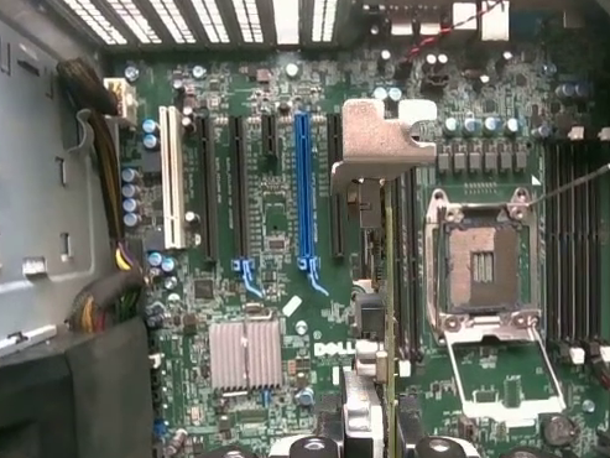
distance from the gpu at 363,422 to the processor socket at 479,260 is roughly 219 millimeters
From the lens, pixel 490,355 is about 316 millimeters away.
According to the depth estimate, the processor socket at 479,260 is 316 millimeters from the camera.
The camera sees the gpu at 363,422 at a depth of 124 millimeters.
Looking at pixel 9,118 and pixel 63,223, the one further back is pixel 63,223.
